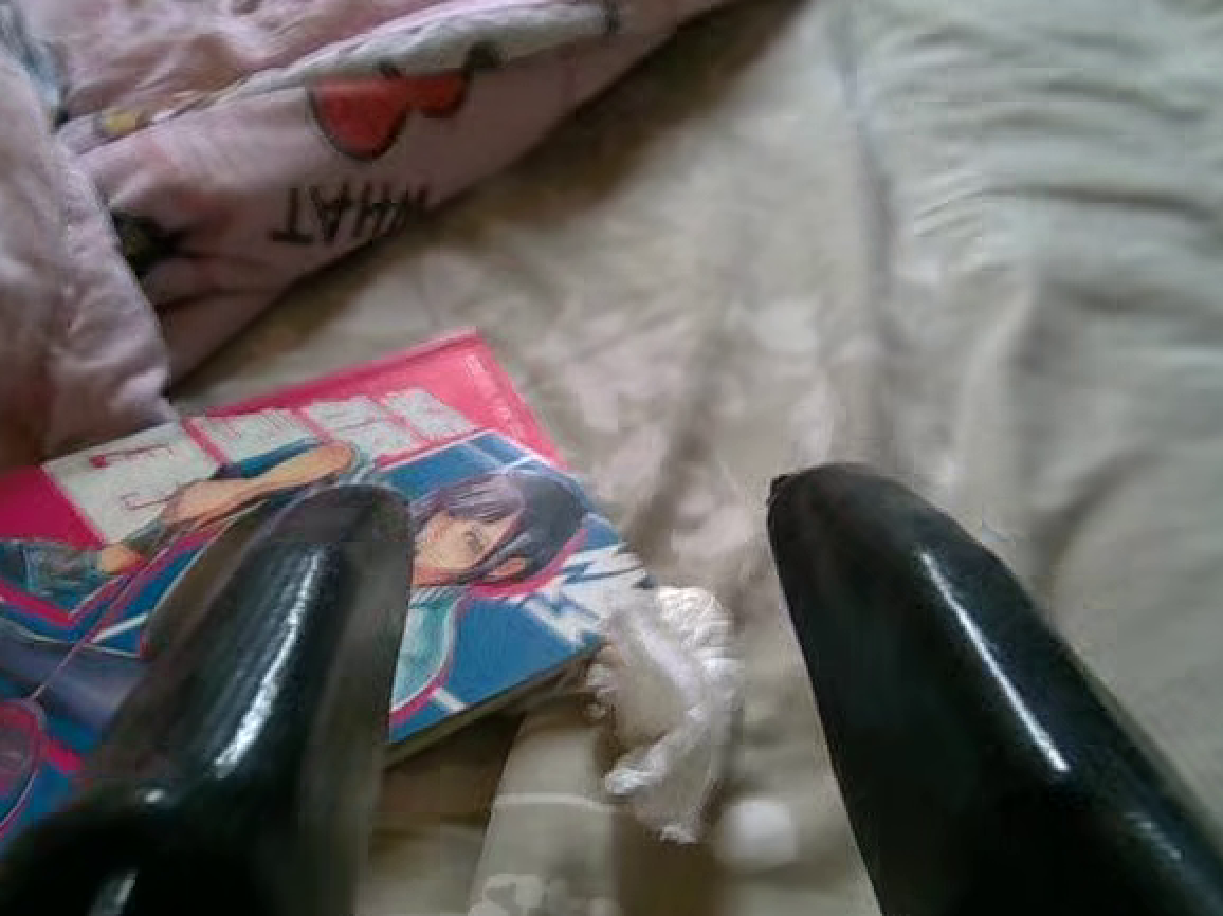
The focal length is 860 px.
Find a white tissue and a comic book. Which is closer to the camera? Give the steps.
White tissue: at (667, 675), depth ≈ 23.4 cm
Comic book: at (41, 576), depth ≈ 26.5 cm
Compare the depths: 23.4 < 26.5
Closer to the camera: white tissue
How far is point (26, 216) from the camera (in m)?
0.292
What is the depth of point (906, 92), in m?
0.430
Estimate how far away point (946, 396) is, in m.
0.308
